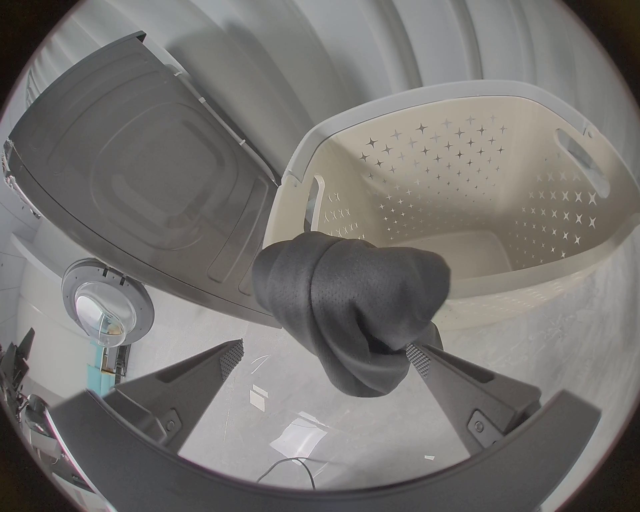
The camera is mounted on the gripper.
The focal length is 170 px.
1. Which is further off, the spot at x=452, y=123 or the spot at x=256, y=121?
The spot at x=256, y=121.
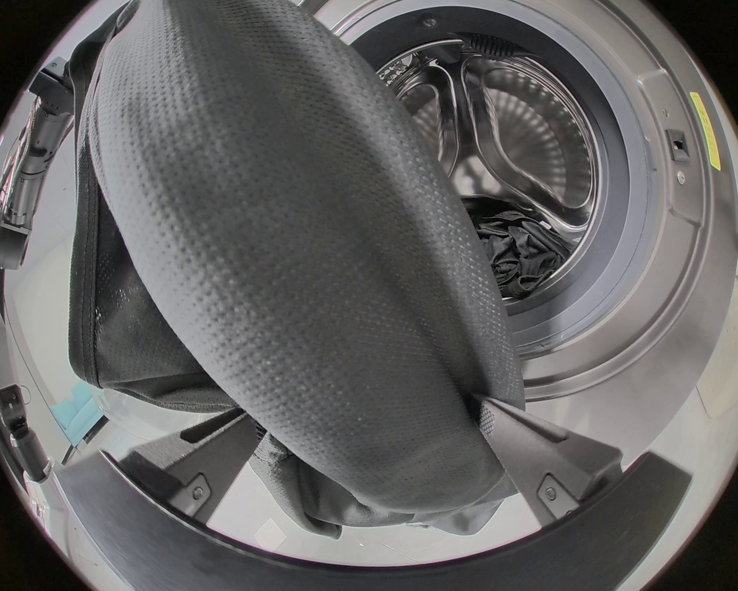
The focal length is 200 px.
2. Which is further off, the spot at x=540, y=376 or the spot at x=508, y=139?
The spot at x=508, y=139.
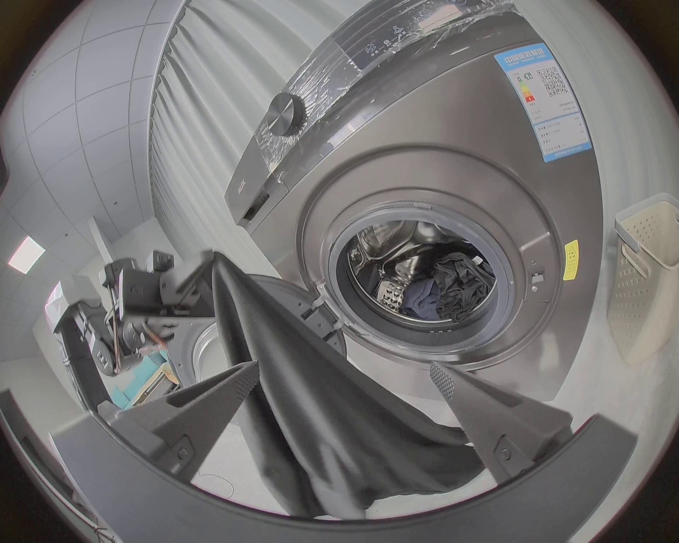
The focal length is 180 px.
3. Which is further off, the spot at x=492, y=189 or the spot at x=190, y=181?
The spot at x=190, y=181.
